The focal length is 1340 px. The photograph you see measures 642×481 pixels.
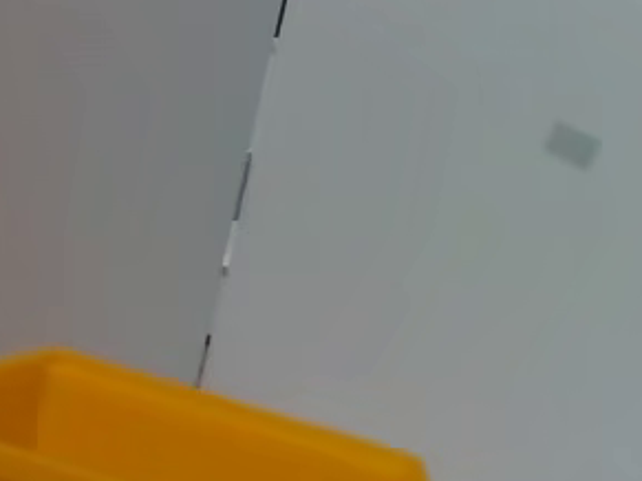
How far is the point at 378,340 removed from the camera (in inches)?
32.93

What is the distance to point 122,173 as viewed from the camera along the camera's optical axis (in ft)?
2.381

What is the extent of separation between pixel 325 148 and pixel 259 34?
0.081 metres

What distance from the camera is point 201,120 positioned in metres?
0.786

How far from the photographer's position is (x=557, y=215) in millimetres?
802

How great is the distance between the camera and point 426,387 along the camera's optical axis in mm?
831

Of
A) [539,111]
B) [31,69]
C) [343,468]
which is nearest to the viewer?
[343,468]

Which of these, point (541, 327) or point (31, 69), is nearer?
point (31, 69)

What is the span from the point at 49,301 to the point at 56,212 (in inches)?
1.83

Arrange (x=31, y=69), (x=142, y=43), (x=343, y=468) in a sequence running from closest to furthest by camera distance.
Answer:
(x=343, y=468) → (x=31, y=69) → (x=142, y=43)

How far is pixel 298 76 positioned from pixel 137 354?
19.5 cm

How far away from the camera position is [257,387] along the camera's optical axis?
2.813ft

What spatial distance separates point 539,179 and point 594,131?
0.145 ft

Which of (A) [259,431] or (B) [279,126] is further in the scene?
(B) [279,126]

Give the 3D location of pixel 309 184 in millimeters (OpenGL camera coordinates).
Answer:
(-7, 35, -838)

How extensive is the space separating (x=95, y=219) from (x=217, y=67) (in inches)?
5.05

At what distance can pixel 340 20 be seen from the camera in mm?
825

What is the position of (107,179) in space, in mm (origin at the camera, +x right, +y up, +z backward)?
(-111, 32, -714)

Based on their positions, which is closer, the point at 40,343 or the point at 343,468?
the point at 343,468

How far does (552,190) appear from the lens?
802 mm

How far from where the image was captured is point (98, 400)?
0.612m

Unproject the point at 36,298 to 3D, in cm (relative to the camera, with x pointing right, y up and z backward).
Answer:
(-14.0, -2.9, -68.4)

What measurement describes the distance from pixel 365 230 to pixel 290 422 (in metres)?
0.265
